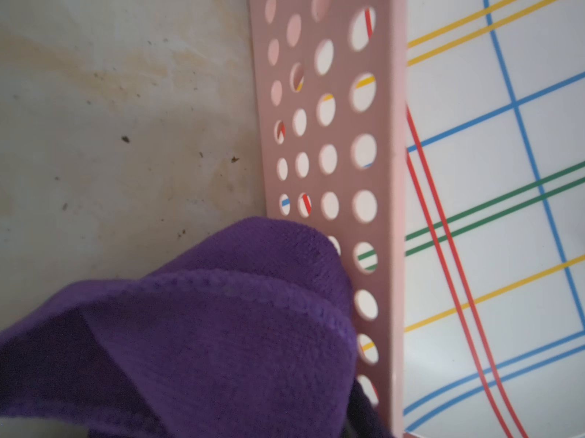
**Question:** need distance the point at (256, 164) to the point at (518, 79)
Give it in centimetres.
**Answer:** 16.1 cm

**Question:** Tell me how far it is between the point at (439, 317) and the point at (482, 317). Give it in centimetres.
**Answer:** 3.1 cm

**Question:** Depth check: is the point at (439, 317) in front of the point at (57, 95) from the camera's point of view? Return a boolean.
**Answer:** False

